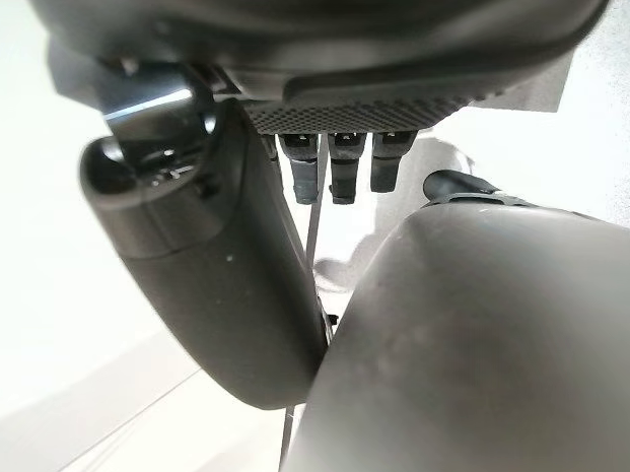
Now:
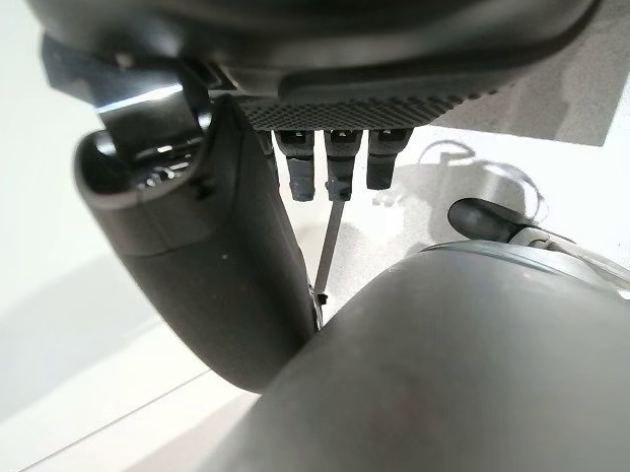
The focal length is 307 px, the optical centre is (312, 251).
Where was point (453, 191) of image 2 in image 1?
[425, 165]
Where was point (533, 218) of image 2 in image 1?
[499, 185]
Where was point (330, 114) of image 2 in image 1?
on the gripper
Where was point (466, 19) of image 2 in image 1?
on the gripper
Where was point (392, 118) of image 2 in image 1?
on the gripper
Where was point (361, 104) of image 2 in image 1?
on the gripper
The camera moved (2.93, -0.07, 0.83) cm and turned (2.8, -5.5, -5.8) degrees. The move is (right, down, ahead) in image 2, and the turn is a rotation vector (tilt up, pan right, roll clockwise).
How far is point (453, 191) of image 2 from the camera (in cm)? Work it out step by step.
Same point in image 1: (425, 165)
Lens distortion: small
With the camera's turn undone = (425, 165) rotated by (-2.8, 5.5, 5.8) degrees = (466, 191)
Parallax in x = 466 - 453 = 13 px
Pixels from centre = 466 - 312 = 154 px
Depth = (focal length · move right - pixels from centre · move ahead) / parallax = (307 · 2.93 - 154 · 0.83) / 13 = (899.51 - 127.82) / 13 = 771.69 / 13 = 59.4 cm
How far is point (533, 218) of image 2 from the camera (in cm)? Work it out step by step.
Same point in image 1: (499, 185)
Lens distortion: small
With the camera's turn undone = (499, 185) rotated by (-2.8, 5.5, 5.8) degrees = (546, 218)
Parallax in x = 546 - 533 = 13 px
Pixels from centre = 546 - 312 = 234 px
Depth = (focal length · move right - pixels from centre · move ahead) / parallax = (307 · 2.93 - 234 · 0.83) / 13 = (899.51 - 194.22) / 13 = 705.29 / 13 = 54.3 cm
